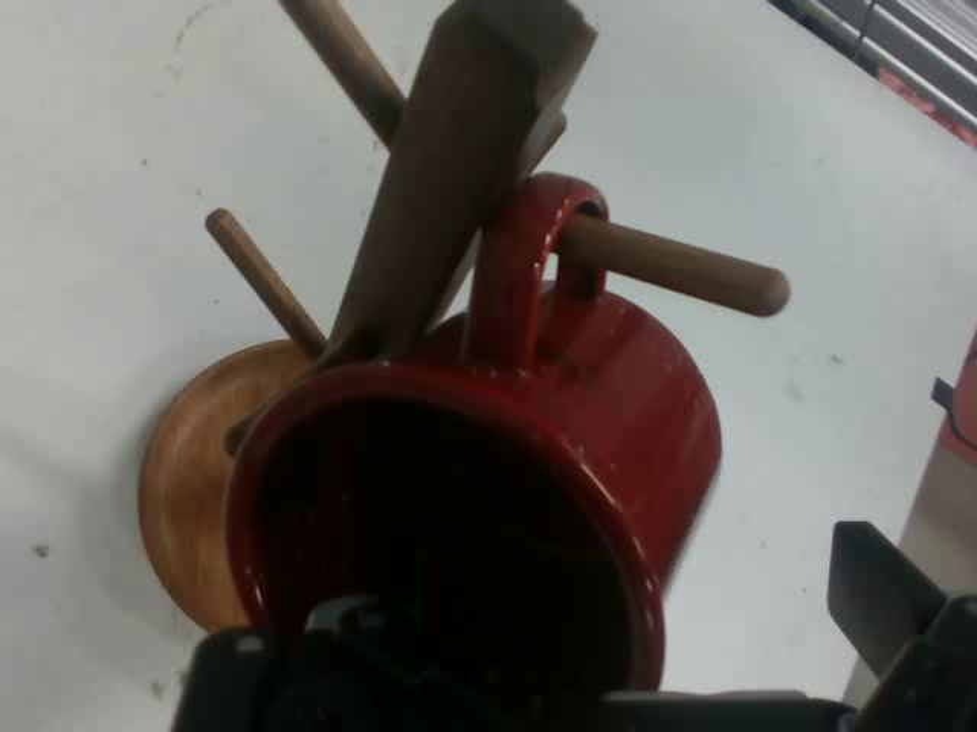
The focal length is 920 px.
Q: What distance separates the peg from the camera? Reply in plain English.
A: The peg lies at roughly 17.2 cm from the camera.
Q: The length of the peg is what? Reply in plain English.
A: The longest measurement of the peg is around 4.5 cm.
